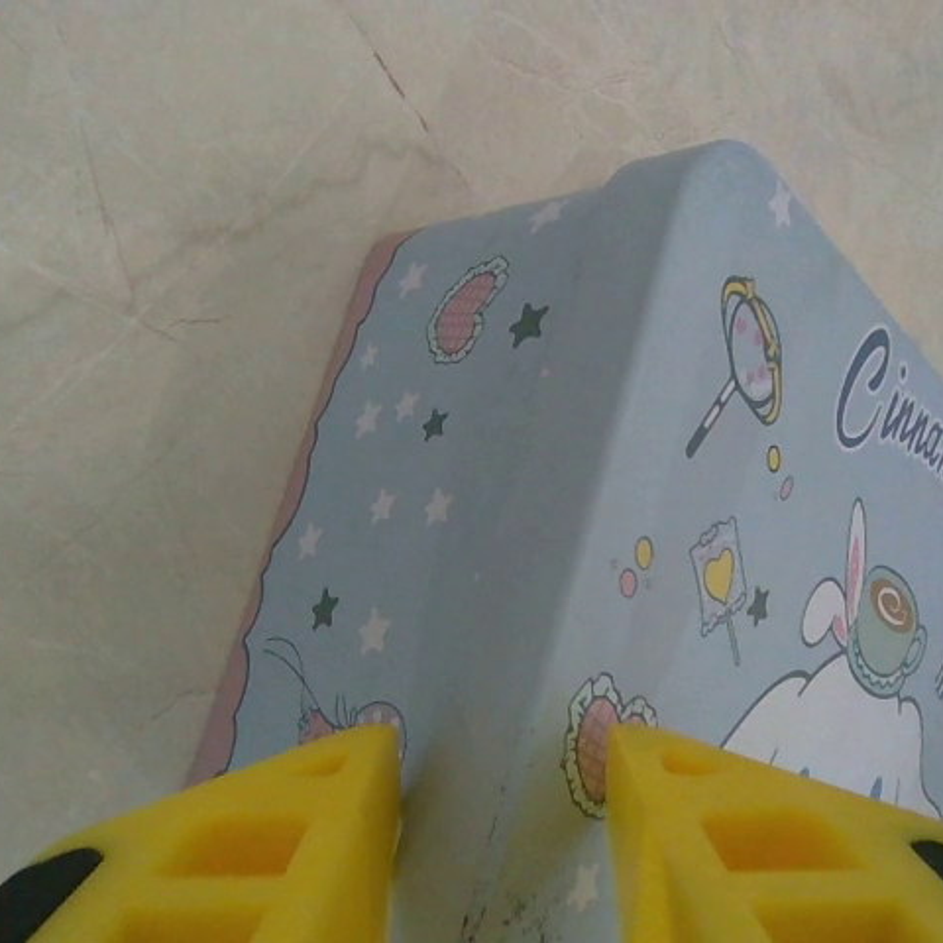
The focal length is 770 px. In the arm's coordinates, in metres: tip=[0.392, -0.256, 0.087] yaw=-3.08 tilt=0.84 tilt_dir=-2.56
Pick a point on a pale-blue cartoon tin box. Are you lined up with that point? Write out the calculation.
Pale-blue cartoon tin box: pixel (635, 470)
Going straight down, the gripper lands at: (502, 766)
Error right in the image ~ 0.012 m
Error up in the image ~ 0.036 m
Image right, in the arm's axes = (cos(yaw), sin(yaw)) = (cos(-3.08), sin(-3.08)) = (-0.998, -0.062)
Image up, in the arm's axes = (-sin(yaw), cos(yaw)) = (0.062, -0.998)
Move = error right * image right + error up * image up = 0.012 * (-0.998, -0.062) + 0.036 * (0.062, -0.998) = (-0.010, -0.037) m
New position = tip + move = (0.392, -0.256) + (-0.010, -0.037) = (0.382, -0.293) m
Length of the move = sqrt((-0.010)**2 + (-0.037)**2) = 0.038 m
Lined up (within 0.02 m)? 0.038 >= 0.02, so no
